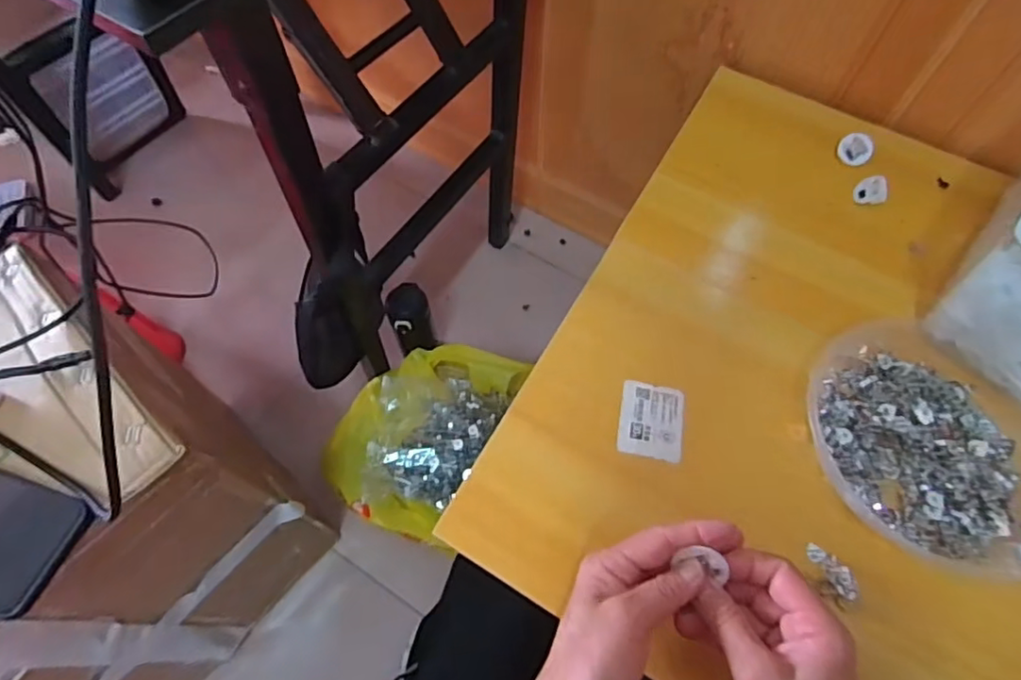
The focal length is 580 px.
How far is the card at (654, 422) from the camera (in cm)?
46.6
